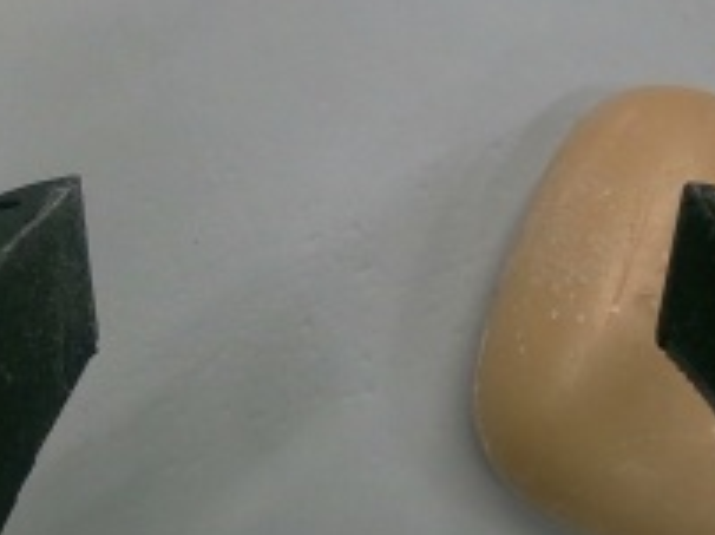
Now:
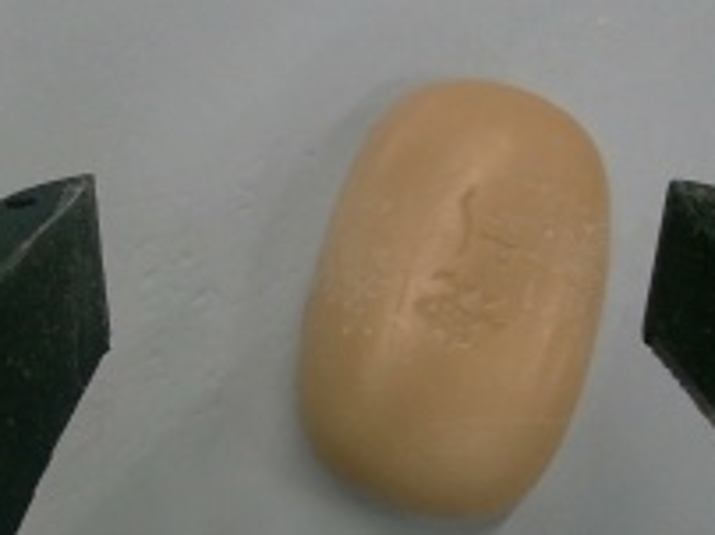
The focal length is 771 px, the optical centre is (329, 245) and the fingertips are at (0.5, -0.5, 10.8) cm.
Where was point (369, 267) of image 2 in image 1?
[585, 251]
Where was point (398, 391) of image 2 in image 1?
[608, 391]
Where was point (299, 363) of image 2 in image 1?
[480, 351]
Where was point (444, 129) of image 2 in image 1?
[651, 128]
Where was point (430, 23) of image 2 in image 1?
[625, 38]
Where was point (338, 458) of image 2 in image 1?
[518, 466]
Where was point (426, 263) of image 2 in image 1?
[649, 255]
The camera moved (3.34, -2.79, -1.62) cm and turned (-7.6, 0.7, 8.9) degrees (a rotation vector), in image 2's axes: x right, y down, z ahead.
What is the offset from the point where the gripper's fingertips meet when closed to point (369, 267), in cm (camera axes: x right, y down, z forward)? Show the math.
Same point in image 1: (585, 251)
Lens distortion: small
Corrected for the turn = (585, 251) rotated by (7.6, -0.7, -8.9) degrees = (567, 109)
Parallax in x = 567 - 369 = 198 px
Pixels from centre = 567 - 329 = 238 px
Depth = (focal length × move right - pixels from centre × move ahead) / parallax = (771 × 3.34 - 238 × (-1.62)) / 198 = (2575.14 - (-385.56)) / 198 = 2960.7 / 198 = 15.0 cm
Right of the camera = (x - centre x) × depth / focal length = (369 - 329) × 15.0 / 771 = 0.8 cm
Down from the camera = (y - centre y) × depth / focal length = (267 - 245) × 15.0 / 771 = 0.4 cm
Offset = (right, down, depth) - fingertips = (0.8, 0.4, 15.0) - (0.5, -0.5, 10.8) = (0.3, 0.9, 4.2) cm
Would closing now pinch that exact spot? no
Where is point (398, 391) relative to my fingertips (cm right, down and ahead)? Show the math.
Same point in image 1: (608, 391)
Lens distortion: small
Corrected for the turn = (608, 391) rotated by (7.6, -0.7, -8.9) degrees = (605, 244)
Parallax in x = 605 - 398 = 207 px
Pixels from centre = 605 - 329 = 276 px
Depth = (focal length × move right - pixels from centre × move ahead) / parallax = (771 × 3.34 - 276 × (-1.62)) / 207 = (2575.14 - (-447.12)) / 207 = 3022.26 / 207 = 14.6 cm
Right of the camera = (x - centre x) × depth / focal length = (398 - 329) × 14.6 / 771 = 1.3 cm
Down from the camera = (y - centre y) × depth / focal length = (391 - 245) × 14.6 / 771 = 2.8 cm
Offset = (right, down, depth) - fingertips = (1.3, 2.8, 14.6) - (0.5, -0.5, 10.8) = (0.8, 3.3, 3.8) cm
Would closing now pinch that exact spot? no
